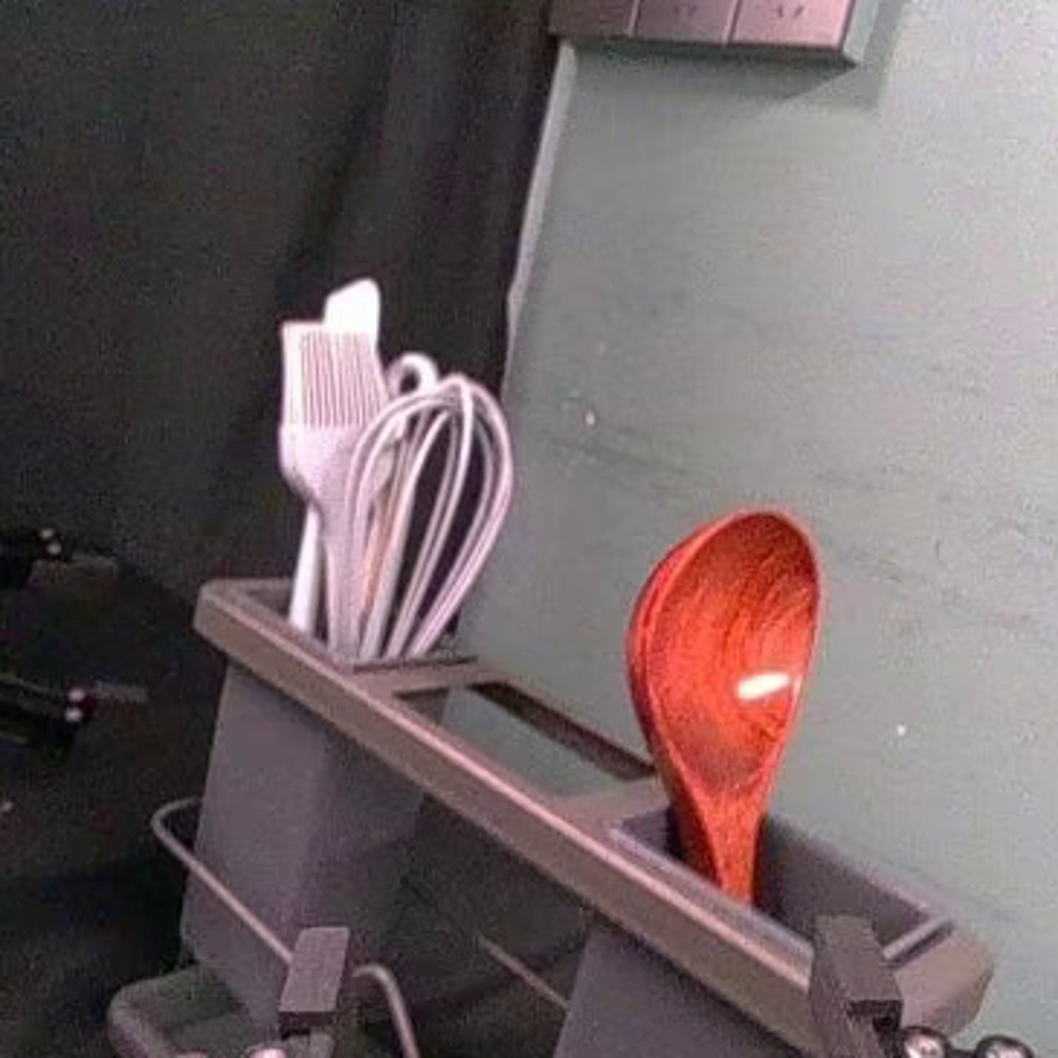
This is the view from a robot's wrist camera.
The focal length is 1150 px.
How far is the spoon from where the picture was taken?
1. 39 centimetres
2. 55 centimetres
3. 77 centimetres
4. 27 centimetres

4

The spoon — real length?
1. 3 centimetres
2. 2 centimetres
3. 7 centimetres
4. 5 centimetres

3

